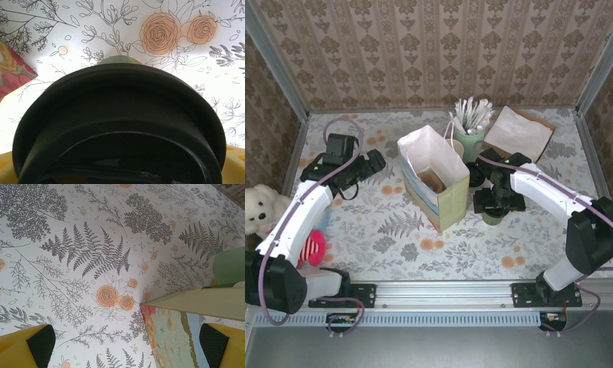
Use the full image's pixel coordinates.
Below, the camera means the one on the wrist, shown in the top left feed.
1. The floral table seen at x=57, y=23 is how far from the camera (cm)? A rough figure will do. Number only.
14
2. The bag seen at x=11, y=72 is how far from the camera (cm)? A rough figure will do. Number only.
13
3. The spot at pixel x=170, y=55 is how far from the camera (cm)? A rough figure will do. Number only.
15
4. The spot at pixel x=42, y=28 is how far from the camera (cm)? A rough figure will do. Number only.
14
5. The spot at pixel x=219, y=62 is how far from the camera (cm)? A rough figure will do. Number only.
16
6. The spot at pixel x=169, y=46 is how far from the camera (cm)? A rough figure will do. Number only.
15
